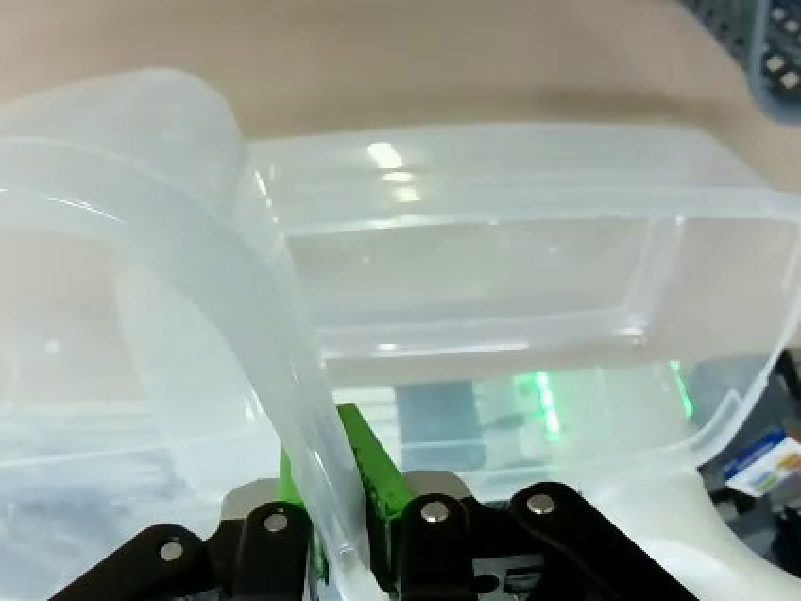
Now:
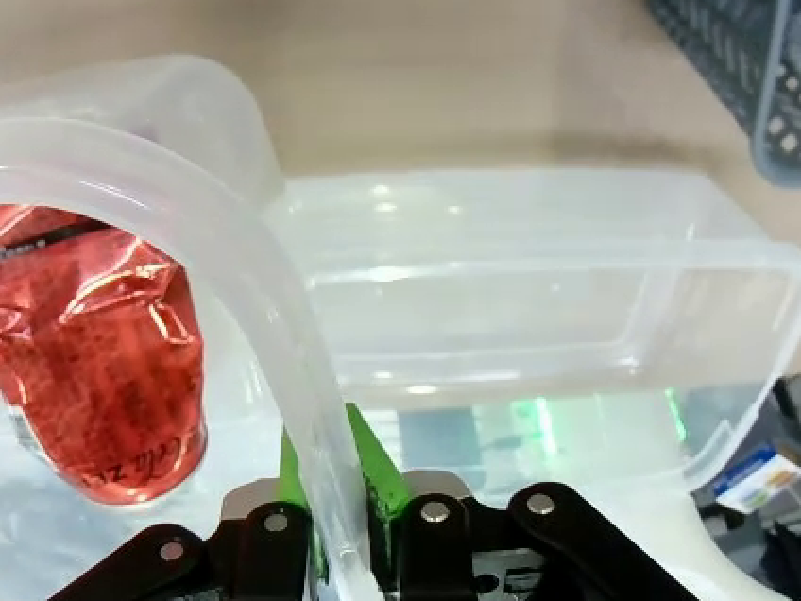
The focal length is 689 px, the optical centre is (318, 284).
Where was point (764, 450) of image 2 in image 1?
[774, 433]
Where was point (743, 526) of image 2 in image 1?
[753, 510]
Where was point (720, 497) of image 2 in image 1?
[730, 481]
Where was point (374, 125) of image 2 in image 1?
[356, 80]
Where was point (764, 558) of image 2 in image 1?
[774, 543]
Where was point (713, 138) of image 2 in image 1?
[712, 92]
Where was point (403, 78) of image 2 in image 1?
[384, 30]
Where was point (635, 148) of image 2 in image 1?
[631, 102]
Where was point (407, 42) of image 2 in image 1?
out of view
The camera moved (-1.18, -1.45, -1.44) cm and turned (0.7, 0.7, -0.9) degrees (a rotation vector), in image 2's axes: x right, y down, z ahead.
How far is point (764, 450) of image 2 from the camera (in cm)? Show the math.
Match in image 1: (774, 433)
Lens distortion: too large to triangulate
Depth by eye ≈ 135.8 cm
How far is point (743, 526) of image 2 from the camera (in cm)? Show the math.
Match in image 1: (753, 510)
Lens distortion: too large to triangulate
Depth by eye ≈ 190.8 cm
